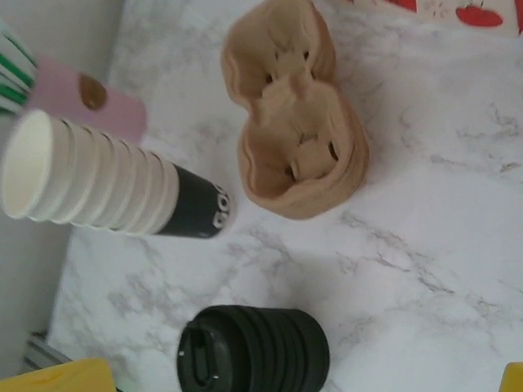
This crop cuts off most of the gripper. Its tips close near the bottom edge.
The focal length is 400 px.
The gripper's remaining advance to be level with the cardboard box at (499, 9) is 27.0 centimetres.
The lateral move that lines the hand up with the cardboard box at (499, 9) is 14.4 centimetres right.
In the tool frame, the up-or-down offset from the tool line to the cardboard box at (499, 9) is 9.9 centimetres up.
